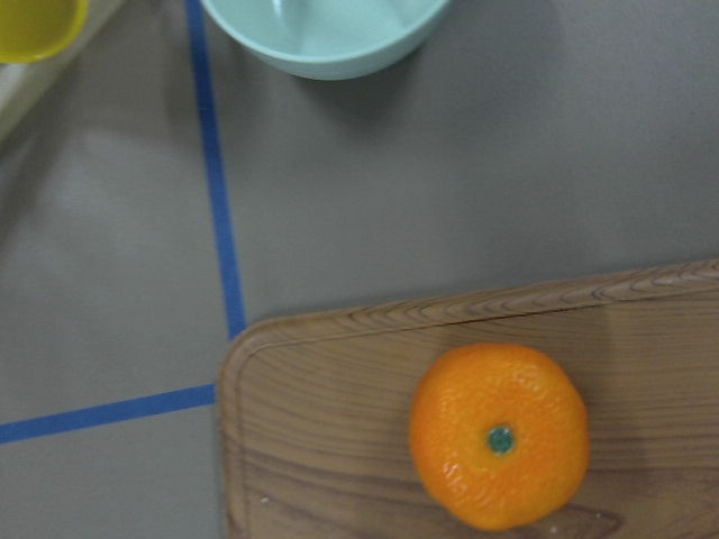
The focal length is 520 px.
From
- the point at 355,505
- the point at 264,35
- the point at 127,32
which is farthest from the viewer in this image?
the point at 127,32

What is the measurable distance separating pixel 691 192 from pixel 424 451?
0.170m

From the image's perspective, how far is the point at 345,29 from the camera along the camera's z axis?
0.259m

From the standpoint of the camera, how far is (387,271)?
0.249 metres

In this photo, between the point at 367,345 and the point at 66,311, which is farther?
the point at 66,311

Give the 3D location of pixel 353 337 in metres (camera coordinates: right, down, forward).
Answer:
(-0.003, 0.030, 0.239)

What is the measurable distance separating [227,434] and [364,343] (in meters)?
0.076

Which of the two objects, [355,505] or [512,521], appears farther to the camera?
[355,505]

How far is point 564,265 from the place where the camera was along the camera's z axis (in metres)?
0.241

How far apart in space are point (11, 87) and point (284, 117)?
14.5 centimetres

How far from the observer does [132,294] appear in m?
0.260

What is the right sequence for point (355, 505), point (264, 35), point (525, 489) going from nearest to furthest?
point (525, 489)
point (355, 505)
point (264, 35)

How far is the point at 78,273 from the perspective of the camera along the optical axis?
10.40 inches

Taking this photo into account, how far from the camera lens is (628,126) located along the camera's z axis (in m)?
0.245

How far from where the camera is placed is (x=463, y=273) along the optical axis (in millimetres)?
245

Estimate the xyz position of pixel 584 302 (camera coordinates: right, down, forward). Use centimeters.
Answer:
(10.0, 1.4, 23.1)

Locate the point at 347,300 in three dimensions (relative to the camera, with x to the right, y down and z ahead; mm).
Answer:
(-6, 14, 249)

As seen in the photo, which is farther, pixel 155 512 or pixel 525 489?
pixel 155 512

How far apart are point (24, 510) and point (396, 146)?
25.5 cm

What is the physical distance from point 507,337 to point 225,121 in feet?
0.570

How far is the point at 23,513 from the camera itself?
0.831ft

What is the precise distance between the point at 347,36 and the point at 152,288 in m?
0.158

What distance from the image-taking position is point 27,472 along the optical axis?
25.5 cm
